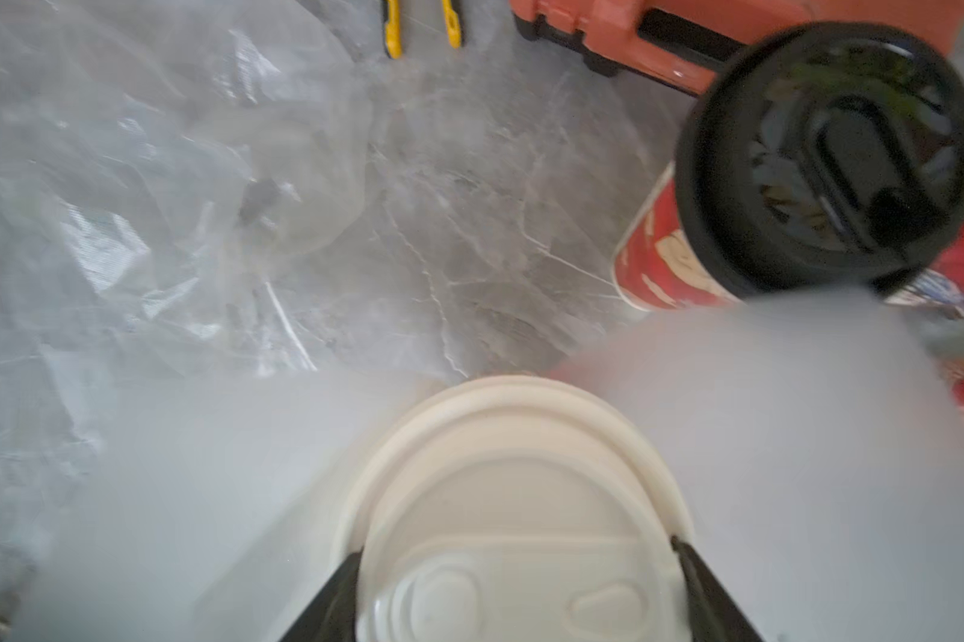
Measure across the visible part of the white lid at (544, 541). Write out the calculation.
True size ≈ 6.3 cm
Edges: (364, 541), (668, 541)
Apparent size = 668 - 364 = 304 px
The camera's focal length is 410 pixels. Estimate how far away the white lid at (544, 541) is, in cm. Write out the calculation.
Depth = focal length · true size / apparent size = 410 · 6.3 / 304 = 8.5 cm
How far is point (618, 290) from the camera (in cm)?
29.7
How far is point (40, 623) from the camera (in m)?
0.31
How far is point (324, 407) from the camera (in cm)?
30.9
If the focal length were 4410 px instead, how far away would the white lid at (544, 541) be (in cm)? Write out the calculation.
Depth = focal length · true size / apparent size = 4410 · 6.3 / 304 = 91.4 cm
